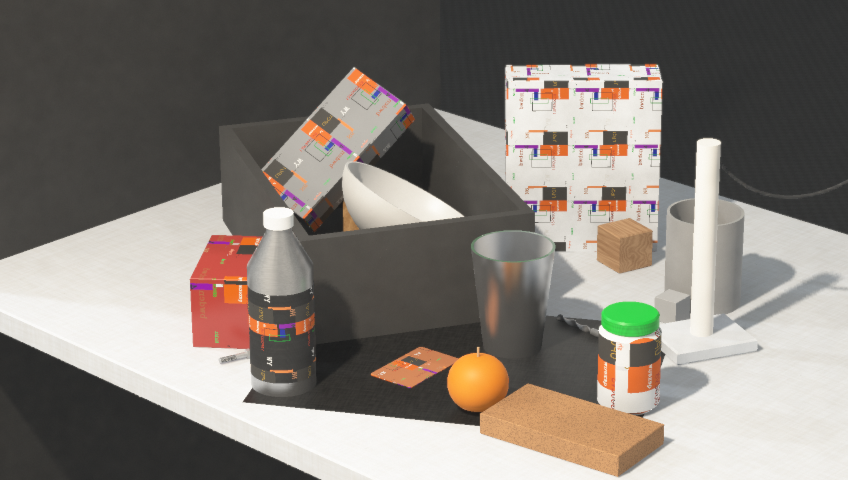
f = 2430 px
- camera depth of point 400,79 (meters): 3.23
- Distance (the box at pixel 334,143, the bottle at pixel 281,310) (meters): 0.41
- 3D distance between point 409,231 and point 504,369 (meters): 0.22
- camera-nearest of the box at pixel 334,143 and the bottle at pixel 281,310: bottle
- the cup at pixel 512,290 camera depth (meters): 2.51
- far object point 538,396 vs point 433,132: point 433,132
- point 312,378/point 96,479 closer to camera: point 312,378
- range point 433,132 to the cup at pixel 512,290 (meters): 0.43
